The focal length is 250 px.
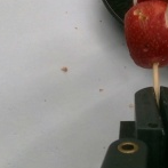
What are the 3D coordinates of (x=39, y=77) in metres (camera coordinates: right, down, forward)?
(-0.030, -0.005, 0.183)

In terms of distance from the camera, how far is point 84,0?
24.2 centimetres

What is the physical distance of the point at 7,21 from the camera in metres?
0.225

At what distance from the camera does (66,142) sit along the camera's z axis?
150mm

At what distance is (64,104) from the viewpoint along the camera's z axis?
0.547ft

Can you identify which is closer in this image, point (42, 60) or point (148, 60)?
point (148, 60)

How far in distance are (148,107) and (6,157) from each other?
9.4 cm

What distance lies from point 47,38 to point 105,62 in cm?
5.3

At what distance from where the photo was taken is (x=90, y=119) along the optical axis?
0.519 ft

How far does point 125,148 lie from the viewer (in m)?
0.072

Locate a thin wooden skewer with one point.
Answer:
(154, 78)

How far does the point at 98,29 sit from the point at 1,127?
11.0 centimetres

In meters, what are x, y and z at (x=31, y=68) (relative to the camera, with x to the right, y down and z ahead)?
(-0.036, -0.011, 0.189)

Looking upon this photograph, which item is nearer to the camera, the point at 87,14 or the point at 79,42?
the point at 79,42

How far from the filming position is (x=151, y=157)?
0.246 feet

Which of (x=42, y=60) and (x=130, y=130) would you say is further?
(x=42, y=60)

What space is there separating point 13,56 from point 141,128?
14.4 cm

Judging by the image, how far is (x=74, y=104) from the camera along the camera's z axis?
16.6 cm
